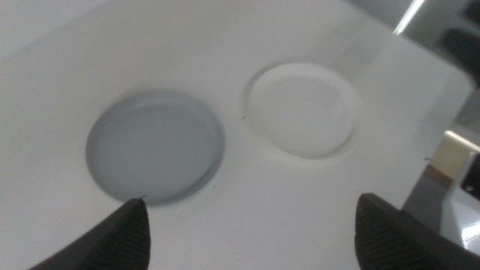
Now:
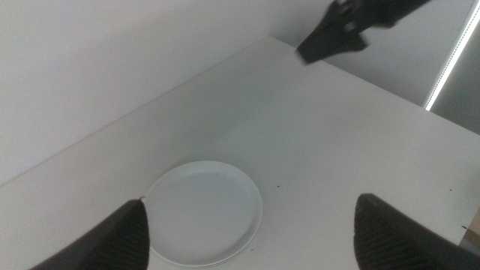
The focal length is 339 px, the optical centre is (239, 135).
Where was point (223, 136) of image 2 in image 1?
[180, 60]
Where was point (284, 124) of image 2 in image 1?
[250, 48]
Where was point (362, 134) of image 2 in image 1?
[333, 62]
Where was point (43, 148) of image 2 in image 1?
out of view
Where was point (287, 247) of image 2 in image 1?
[253, 183]
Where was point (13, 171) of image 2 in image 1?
out of view
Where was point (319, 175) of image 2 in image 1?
[287, 105]
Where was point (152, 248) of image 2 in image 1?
[103, 187]
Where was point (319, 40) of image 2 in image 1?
moved
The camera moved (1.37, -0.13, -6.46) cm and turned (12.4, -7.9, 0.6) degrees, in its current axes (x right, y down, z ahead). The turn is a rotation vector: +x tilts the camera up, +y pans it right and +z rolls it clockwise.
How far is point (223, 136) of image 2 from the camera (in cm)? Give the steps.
In image 1: (180, 60)
Lens distortion: small
Without the rotation = (180, 60) rotated by (-12.4, 7.9, -0.6) degrees = (228, 136)
Shift in x = 228 − 223 = 5 px, too small to triangulate
Depth ≈ 68.9 cm
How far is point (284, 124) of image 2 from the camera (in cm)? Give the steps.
In image 1: (250, 48)
Lens distortion: small
Without the rotation = (250, 48) rotated by (-12.4, 7.9, -0.6) degrees = (296, 122)
Shift in x = 296 − 284 = 12 px
Pixels from centre = 296 − 239 = 57 px
Depth = (focal length × move right − pixels from centre × move ahead) ÷ shift = (339 × 1.37 − 57 × (-6.46)) ÷ 12 = (464.43 − (-368.22)) ÷ 12 = 832.65 ÷ 12 = 69.4 cm
